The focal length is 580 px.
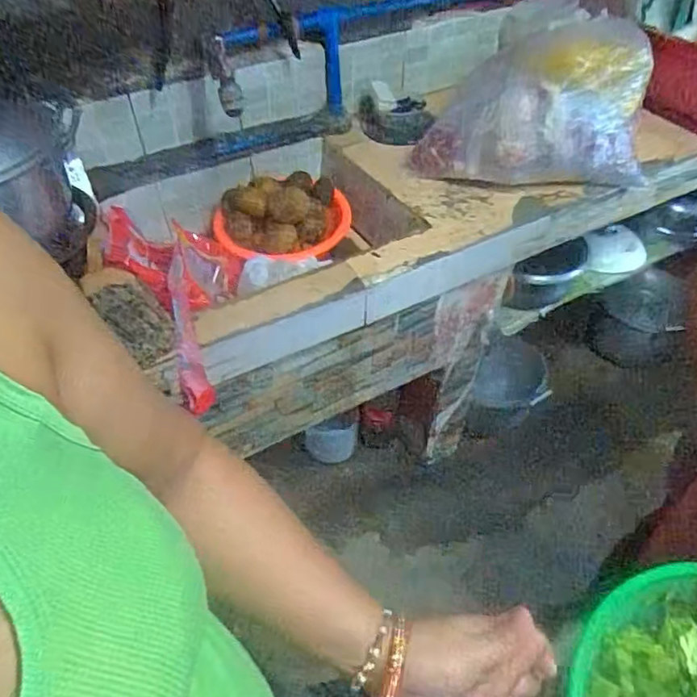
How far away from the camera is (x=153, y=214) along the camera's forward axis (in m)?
1.155

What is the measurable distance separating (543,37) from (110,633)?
4.517 feet

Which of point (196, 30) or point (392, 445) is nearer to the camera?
point (196, 30)

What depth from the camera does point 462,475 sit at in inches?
61.19

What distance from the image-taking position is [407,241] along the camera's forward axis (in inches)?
39.89

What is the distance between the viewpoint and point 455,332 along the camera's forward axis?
1.229 m

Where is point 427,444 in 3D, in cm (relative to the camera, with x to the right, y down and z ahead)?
(20.8, 25.5, 153.1)

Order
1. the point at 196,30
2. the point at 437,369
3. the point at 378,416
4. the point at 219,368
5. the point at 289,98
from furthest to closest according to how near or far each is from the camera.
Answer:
the point at 378,416
the point at 437,369
the point at 289,98
the point at 196,30
the point at 219,368

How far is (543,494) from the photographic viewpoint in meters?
1.507

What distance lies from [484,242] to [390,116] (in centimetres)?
41.0

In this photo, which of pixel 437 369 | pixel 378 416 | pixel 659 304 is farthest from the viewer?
pixel 659 304

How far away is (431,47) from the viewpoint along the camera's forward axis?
4.412 feet

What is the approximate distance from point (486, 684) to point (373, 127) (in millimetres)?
1106

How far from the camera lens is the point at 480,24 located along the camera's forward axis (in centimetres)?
131.6

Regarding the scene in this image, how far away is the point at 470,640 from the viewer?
0.421 m

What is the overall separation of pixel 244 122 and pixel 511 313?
0.725 meters

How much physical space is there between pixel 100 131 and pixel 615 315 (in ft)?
5.041

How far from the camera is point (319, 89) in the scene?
119.1 cm

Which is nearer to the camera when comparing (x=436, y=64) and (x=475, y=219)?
(x=475, y=219)

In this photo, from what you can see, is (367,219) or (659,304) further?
(659,304)

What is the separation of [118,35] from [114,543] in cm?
101.4

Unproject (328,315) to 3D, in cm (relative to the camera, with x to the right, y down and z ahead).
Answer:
(-3.2, -5.3, 94.7)

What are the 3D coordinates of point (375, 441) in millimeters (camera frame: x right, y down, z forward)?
(72, 249, 1549)
